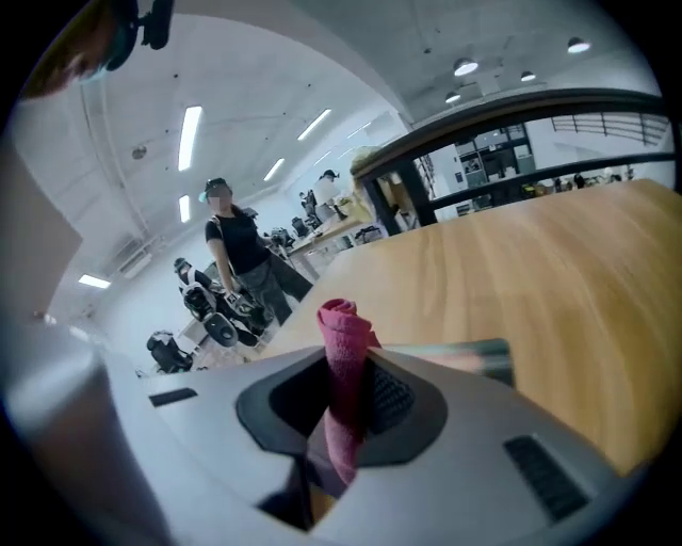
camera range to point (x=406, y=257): 37.1 centimetres
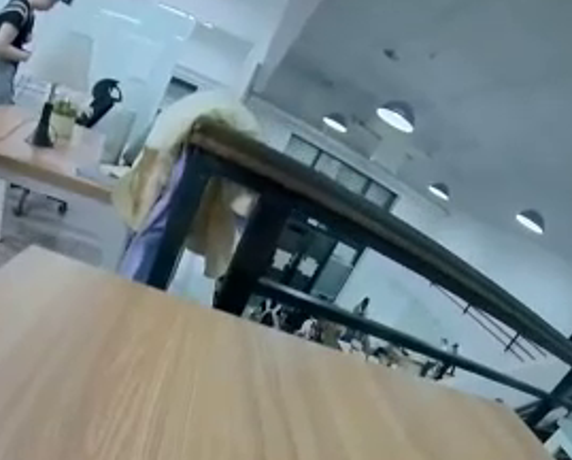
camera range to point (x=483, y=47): 317.9 centimetres
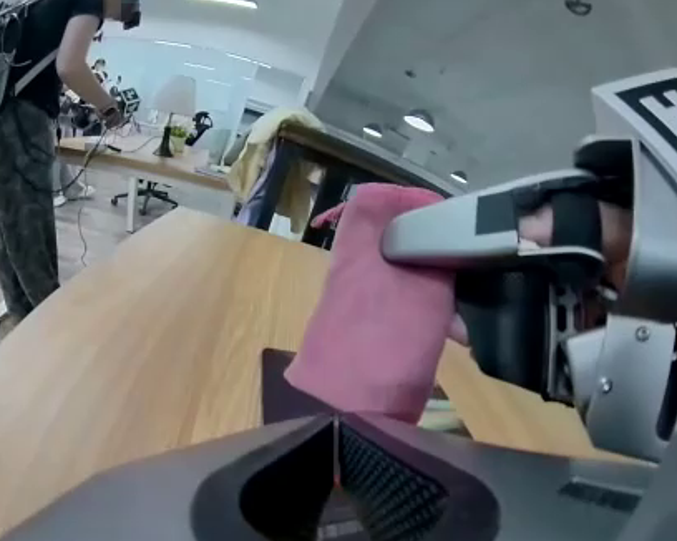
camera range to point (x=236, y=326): 25.8 centimetres
